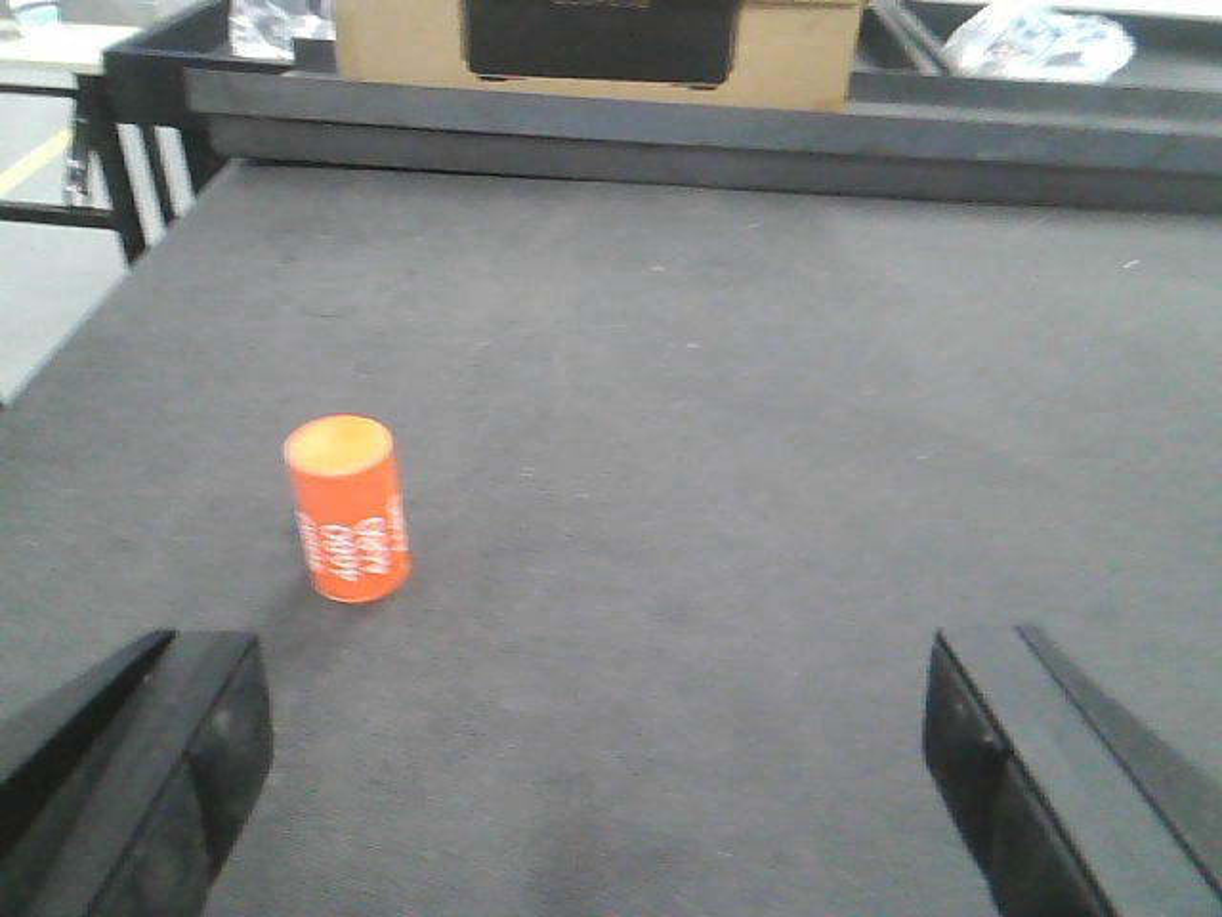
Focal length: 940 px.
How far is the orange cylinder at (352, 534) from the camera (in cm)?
45.2
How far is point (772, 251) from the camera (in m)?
0.793
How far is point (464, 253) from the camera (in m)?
0.780
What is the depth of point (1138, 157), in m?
0.855
